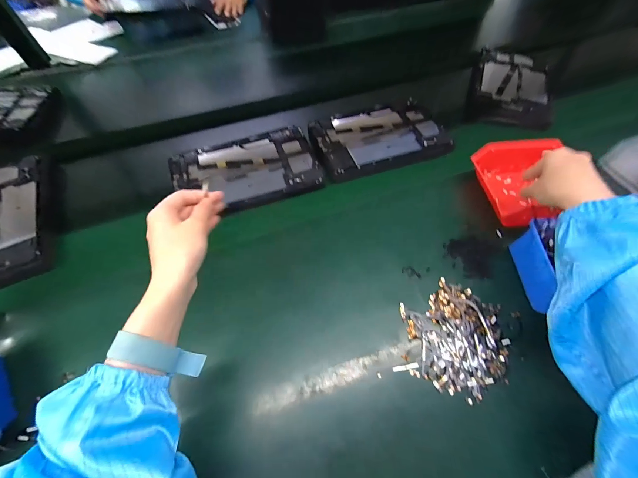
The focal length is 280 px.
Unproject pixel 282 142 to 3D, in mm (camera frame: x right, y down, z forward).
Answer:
(-69, -179, 517)

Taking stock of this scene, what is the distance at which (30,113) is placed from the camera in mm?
586

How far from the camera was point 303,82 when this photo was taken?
874 millimetres

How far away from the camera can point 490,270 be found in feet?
1.307

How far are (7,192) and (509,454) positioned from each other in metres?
0.794

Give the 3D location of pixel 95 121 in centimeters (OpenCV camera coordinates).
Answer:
(-66.5, -35.1, 82.5)

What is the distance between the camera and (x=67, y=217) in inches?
19.02

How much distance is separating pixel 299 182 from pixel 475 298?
310 millimetres

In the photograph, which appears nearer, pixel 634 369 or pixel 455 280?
pixel 634 369

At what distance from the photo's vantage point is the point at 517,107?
56.5 cm

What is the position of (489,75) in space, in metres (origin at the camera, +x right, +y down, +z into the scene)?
(0.384, -0.369, 0.625)

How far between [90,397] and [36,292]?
0.321 meters

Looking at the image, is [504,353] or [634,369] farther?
[504,353]

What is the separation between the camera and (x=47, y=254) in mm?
407

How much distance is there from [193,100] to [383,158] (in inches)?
36.17

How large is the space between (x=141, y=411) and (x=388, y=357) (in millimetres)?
257

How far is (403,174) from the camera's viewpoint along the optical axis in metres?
0.483

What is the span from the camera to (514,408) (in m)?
0.310

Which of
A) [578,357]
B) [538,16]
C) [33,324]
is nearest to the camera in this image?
[578,357]

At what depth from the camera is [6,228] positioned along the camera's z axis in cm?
42.0

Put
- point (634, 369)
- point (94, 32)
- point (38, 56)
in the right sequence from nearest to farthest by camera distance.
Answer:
point (634, 369) < point (38, 56) < point (94, 32)

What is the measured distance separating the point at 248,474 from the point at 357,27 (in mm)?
999
